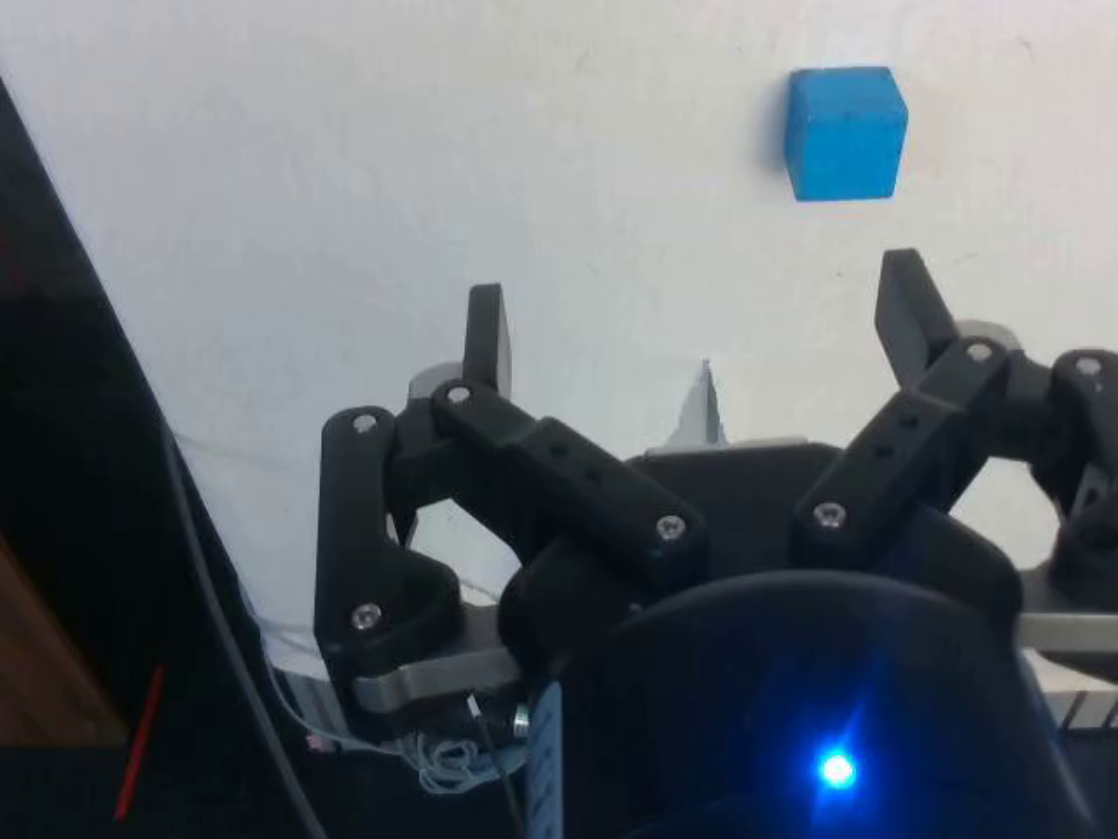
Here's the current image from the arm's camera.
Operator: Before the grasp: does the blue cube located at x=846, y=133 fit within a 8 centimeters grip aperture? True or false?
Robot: true
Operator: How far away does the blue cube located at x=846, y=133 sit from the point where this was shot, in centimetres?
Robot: 52.7 centimeters
